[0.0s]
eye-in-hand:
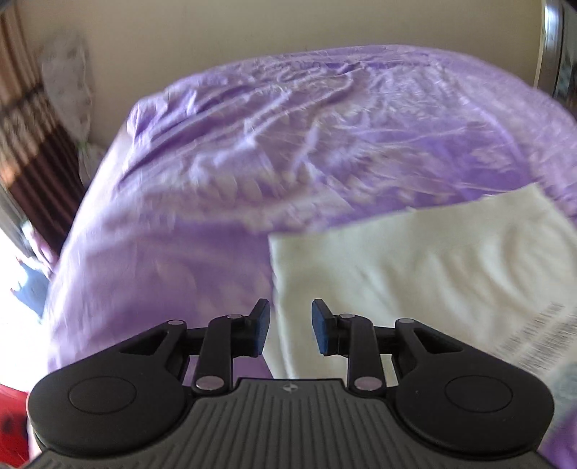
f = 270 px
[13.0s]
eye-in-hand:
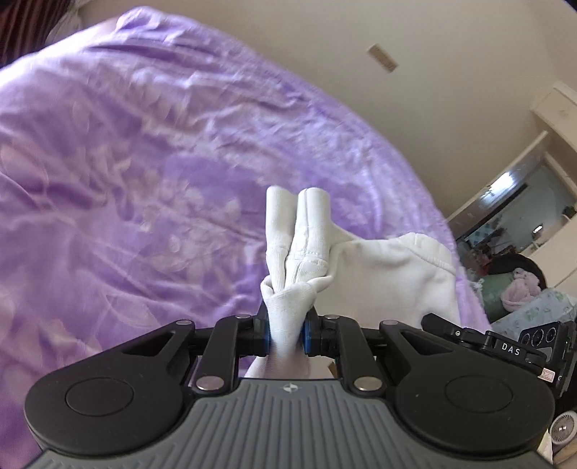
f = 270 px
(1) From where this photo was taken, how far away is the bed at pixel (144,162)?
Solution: 30.0cm.
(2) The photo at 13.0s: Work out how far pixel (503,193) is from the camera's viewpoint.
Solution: 247.5cm.
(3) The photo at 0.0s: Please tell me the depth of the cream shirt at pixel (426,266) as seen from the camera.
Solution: 26.6cm.
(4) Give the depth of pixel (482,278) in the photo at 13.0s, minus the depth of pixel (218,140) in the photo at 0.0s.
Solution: 129.1cm.
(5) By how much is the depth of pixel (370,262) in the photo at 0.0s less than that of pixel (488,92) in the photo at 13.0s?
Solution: 135.2cm.
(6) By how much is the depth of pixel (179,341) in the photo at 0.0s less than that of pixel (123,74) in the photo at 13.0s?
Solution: 21.7cm.
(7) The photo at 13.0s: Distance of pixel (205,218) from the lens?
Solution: 32.1cm.
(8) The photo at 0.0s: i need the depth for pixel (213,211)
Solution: 31.7cm.
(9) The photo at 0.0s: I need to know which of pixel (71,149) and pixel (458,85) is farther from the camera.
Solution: Pixel (71,149).
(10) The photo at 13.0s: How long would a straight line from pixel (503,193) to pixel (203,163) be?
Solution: 349.0cm.
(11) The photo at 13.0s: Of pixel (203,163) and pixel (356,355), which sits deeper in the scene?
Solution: Pixel (203,163).
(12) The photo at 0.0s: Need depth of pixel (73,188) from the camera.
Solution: 115.5cm.
